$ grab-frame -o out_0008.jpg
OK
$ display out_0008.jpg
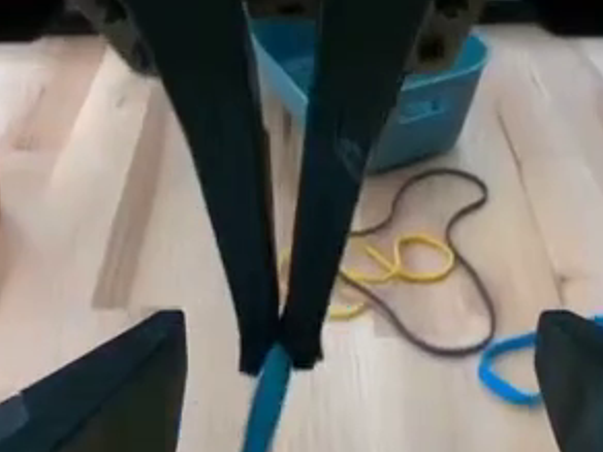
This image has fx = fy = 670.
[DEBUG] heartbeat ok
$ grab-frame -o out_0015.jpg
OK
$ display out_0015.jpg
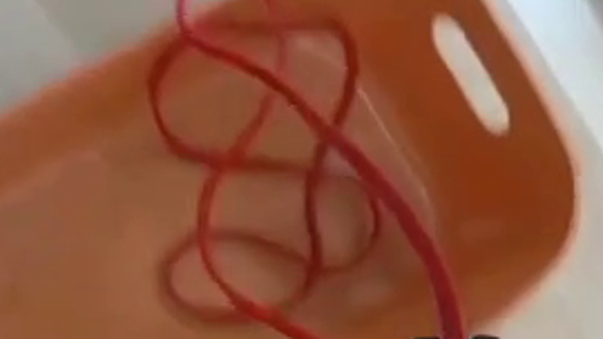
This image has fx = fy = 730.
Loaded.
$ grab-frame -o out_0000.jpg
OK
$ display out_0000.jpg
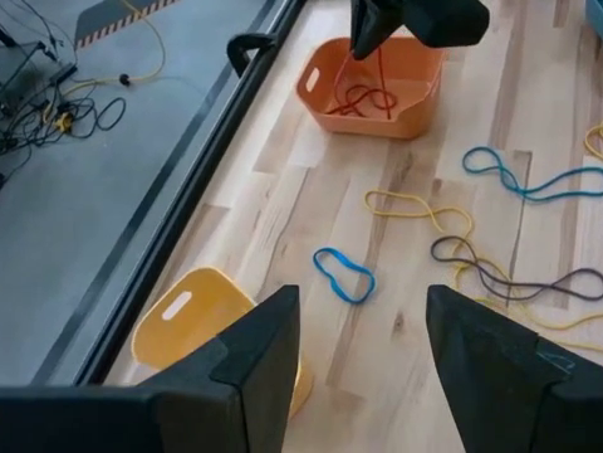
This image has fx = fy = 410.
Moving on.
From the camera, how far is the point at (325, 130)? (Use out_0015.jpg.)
22.1 cm.

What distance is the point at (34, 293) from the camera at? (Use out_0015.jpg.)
19.5 cm.

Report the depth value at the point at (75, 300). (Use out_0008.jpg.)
31.5 cm.

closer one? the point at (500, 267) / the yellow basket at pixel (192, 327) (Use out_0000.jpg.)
The point at (500, 267).

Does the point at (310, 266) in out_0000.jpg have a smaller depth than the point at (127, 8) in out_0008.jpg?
No.

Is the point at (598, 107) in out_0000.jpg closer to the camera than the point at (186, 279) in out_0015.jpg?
No.

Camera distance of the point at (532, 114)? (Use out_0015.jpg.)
18.7 cm.

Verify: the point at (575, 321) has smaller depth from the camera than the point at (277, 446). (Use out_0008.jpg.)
Yes.

